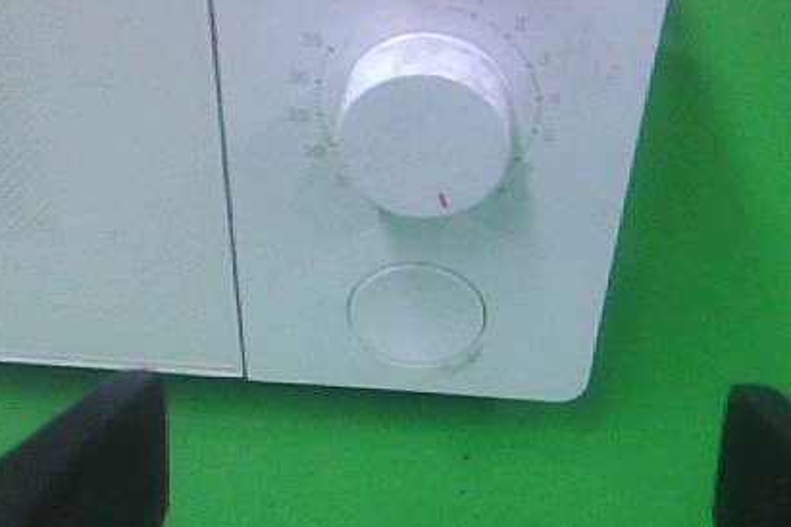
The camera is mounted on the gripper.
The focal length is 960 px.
fingertip move to the timer knob:
0 cm left; 2 cm up; 8 cm forward
depth of the round button:
24 cm
